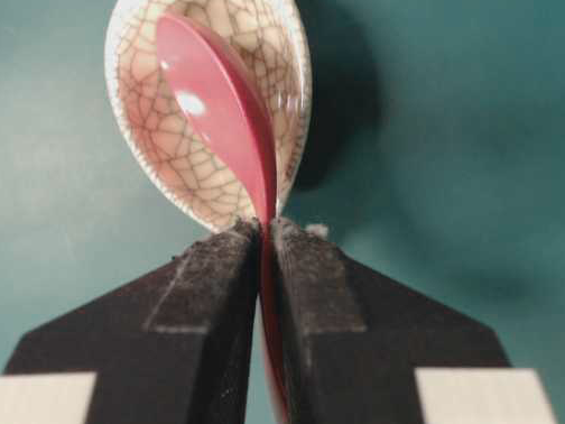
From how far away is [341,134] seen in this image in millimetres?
230

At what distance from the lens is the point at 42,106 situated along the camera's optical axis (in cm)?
26.2

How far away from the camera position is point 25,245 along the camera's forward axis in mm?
260

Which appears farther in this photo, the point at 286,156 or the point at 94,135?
the point at 94,135

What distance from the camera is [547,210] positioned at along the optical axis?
0.211m

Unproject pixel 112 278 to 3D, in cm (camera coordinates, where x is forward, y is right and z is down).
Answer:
(24.8, -5.8, 2.3)

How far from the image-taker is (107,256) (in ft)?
0.821

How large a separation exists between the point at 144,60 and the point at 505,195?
0.386 ft

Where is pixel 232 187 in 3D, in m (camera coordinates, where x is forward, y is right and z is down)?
(0.224, -0.015, -0.007)

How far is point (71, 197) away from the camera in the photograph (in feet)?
0.840

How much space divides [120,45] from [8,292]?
3.97 inches

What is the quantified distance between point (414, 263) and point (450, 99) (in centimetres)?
5.1

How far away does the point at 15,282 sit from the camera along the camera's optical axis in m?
0.260

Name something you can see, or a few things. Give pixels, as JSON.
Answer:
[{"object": "handle", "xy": [267, 274]}]

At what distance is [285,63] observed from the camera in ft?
0.710

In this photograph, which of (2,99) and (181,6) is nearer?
(181,6)

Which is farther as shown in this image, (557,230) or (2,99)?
(2,99)

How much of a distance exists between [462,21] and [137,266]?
0.429ft
